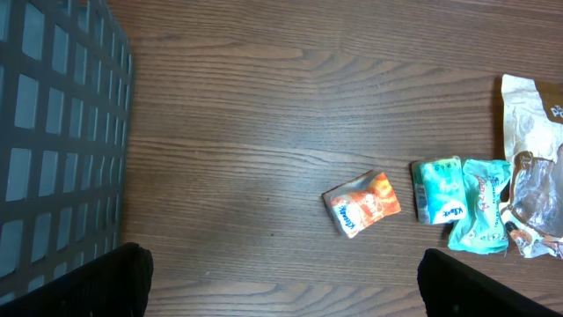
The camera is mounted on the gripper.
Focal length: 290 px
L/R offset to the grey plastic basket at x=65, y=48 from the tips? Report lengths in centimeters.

Best guess: 13.2 cm left.

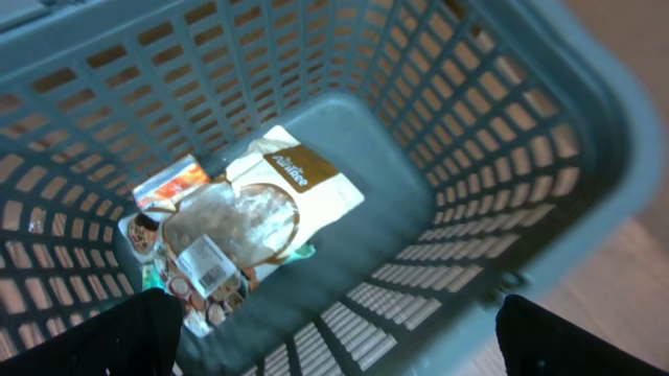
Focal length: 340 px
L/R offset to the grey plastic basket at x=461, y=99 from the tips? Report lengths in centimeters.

Best guess: 12.1 cm right.

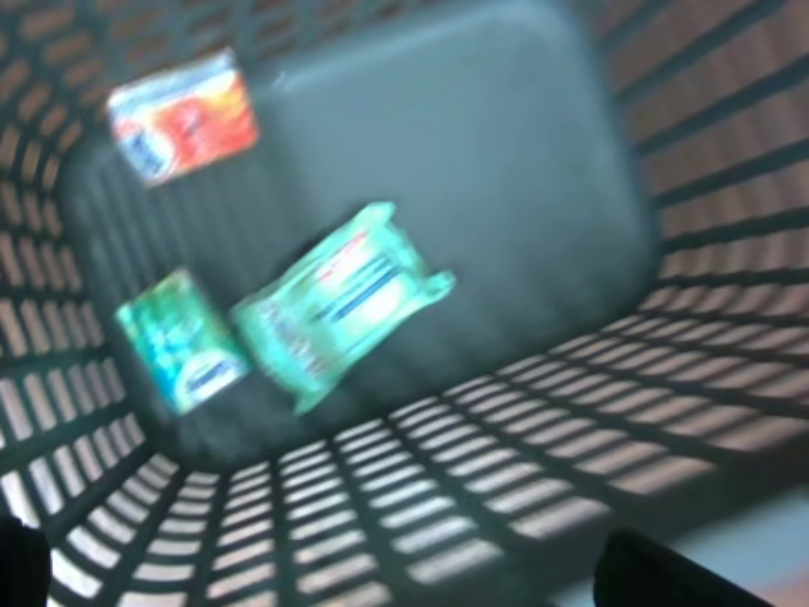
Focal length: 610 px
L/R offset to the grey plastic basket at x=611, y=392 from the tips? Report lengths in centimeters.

Best guess: 13.6 cm right.

